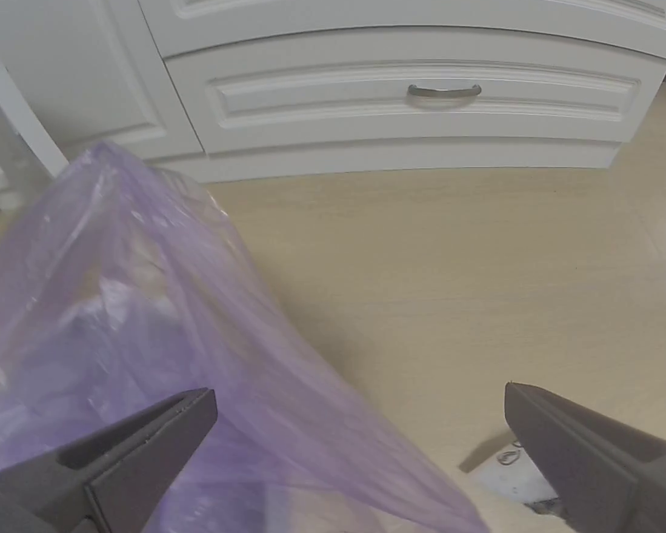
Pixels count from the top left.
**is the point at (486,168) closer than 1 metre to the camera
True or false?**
True

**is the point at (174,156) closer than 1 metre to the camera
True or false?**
True

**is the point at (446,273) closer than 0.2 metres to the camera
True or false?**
False

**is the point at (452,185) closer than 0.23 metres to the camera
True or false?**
False

